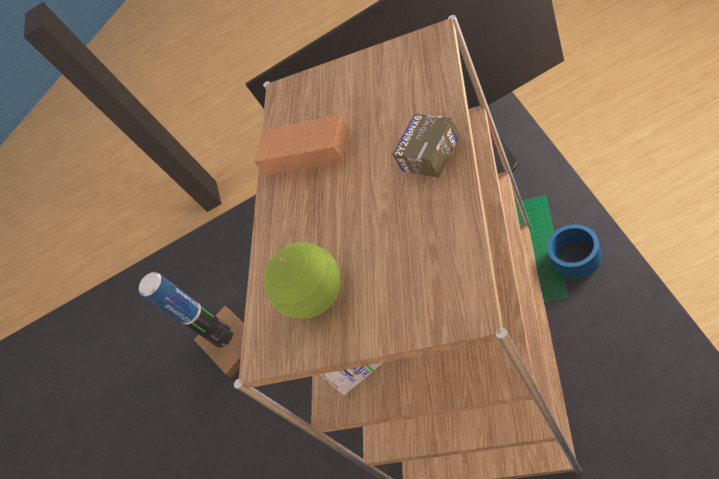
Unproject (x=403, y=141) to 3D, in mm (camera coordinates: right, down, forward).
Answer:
(52, -116, 760)

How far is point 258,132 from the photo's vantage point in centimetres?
285.7

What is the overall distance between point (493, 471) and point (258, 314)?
56.2 cm

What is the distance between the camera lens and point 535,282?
1232 millimetres

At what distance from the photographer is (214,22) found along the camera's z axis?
3515 millimetres

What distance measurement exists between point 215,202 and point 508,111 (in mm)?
1517

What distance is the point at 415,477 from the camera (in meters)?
1.129

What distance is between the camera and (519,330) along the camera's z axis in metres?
0.809

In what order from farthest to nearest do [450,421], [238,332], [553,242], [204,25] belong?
1. [204,25]
2. [238,332]
3. [553,242]
4. [450,421]

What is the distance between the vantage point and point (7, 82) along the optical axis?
12.126 feet

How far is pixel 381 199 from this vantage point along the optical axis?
774 mm

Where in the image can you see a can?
(168,297)

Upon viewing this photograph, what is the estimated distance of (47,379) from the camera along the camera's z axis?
5.439 ft

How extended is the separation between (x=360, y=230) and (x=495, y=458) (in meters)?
0.555

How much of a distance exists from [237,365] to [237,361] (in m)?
0.014

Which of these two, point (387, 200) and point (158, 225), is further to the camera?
point (158, 225)

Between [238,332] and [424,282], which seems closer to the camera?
[424,282]

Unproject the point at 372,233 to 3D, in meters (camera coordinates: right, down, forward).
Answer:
(0.015, -0.007, 0.752)
